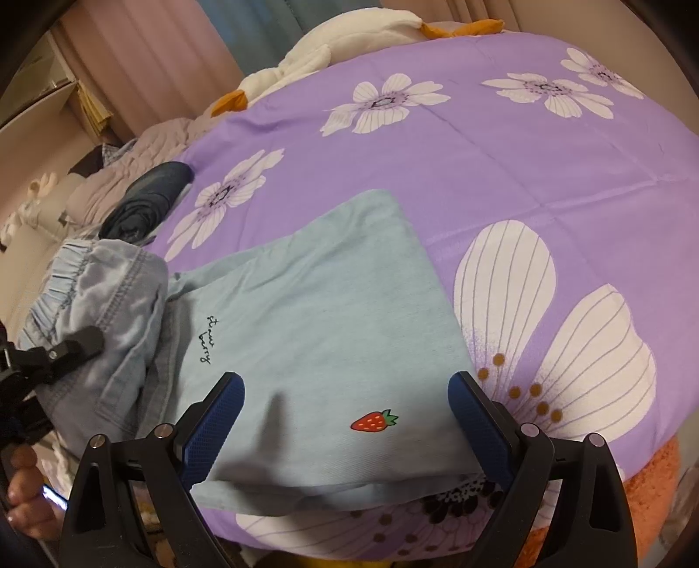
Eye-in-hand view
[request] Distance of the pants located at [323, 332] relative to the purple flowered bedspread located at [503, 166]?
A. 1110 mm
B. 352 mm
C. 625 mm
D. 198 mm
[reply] D
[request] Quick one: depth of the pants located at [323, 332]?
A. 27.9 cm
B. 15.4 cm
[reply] B
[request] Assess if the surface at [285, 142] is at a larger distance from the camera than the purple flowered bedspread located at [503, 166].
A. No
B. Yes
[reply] B
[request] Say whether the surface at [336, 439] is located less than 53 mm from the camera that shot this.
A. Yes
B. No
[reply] B
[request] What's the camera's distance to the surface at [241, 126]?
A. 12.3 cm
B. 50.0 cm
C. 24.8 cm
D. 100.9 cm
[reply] B
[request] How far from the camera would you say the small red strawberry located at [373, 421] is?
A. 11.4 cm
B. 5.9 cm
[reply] A
